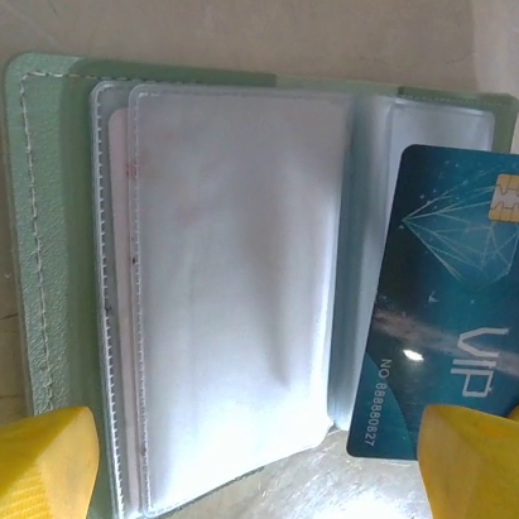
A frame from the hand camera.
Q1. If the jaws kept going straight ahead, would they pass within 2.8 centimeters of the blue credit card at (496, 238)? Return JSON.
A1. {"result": false}

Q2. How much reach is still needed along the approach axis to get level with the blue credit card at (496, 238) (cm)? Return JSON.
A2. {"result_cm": 3.7}

